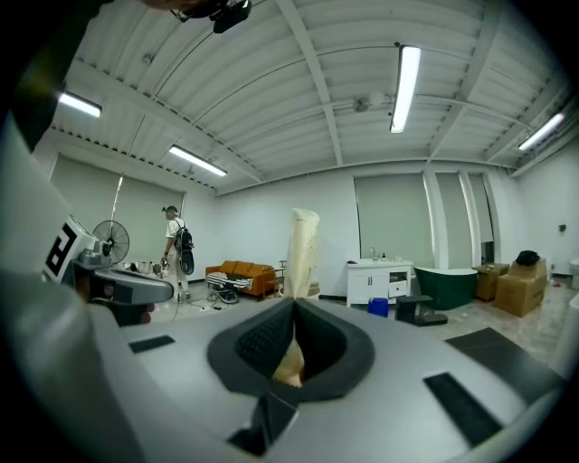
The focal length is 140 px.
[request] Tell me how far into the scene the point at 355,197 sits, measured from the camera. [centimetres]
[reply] Close to 268.6 cm.
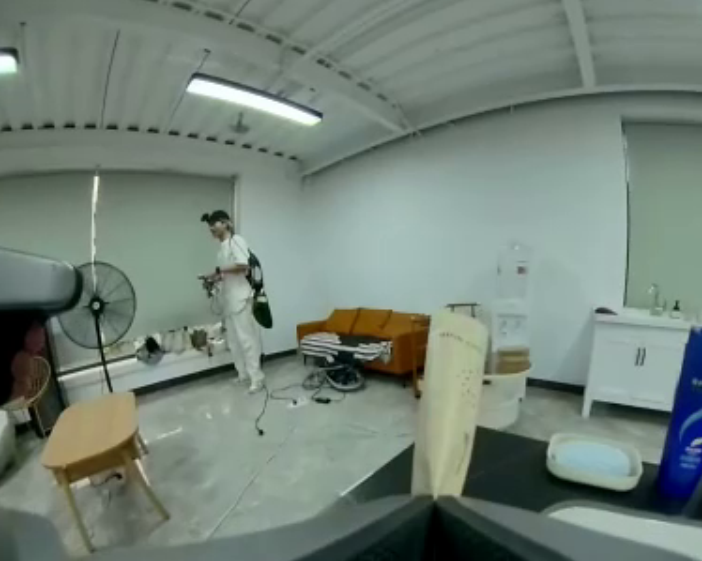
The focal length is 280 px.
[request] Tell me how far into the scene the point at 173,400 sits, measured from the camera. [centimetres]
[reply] Close to 288.4 cm.
